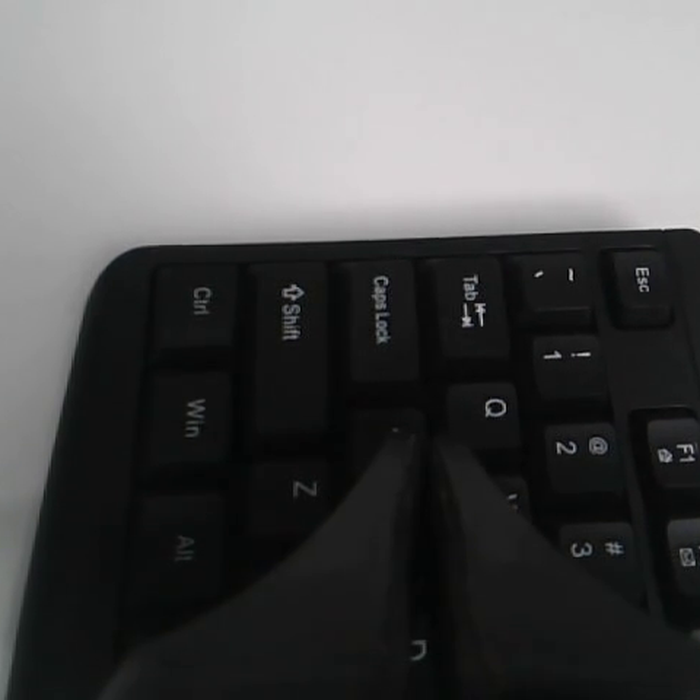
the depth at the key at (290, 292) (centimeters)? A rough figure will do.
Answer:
Approximately 15 centimeters.
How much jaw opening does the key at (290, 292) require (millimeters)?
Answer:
Approximately 15 millimeters.
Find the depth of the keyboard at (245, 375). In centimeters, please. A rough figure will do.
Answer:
Approximately 15 centimeters.
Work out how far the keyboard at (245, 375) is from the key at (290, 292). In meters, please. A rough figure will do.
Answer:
Approximately 0.02 meters.
